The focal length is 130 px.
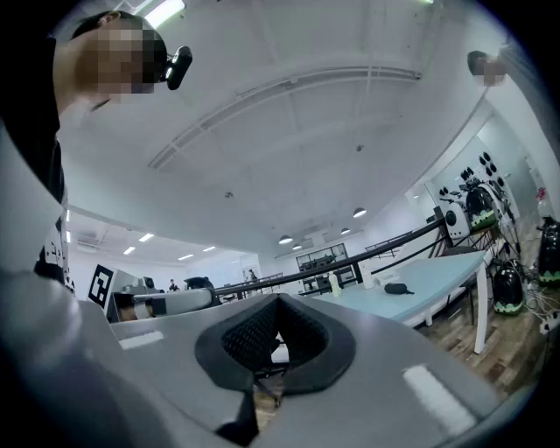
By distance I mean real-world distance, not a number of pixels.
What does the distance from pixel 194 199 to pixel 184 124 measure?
1.998 m

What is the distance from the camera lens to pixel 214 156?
2.443 metres

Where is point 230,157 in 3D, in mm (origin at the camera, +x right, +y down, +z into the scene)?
(-1066, -1528, 2610)

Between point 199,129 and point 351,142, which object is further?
point 351,142

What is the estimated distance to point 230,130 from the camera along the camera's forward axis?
207.6 centimetres

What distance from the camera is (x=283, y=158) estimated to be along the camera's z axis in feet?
10.069

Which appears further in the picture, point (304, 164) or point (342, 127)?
point (304, 164)

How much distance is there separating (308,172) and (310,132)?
130.5 centimetres

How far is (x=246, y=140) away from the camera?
2376 millimetres

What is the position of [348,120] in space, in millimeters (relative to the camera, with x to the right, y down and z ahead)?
(1580, -2422, 2323)

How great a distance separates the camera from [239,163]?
9.307 ft

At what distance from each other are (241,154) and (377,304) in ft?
10.546

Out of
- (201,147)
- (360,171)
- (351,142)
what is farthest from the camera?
(360,171)

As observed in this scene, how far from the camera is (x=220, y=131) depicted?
2022mm

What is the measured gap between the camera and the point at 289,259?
811.0 centimetres

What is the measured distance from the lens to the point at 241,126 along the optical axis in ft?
6.782

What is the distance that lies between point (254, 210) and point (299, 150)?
2.573 meters
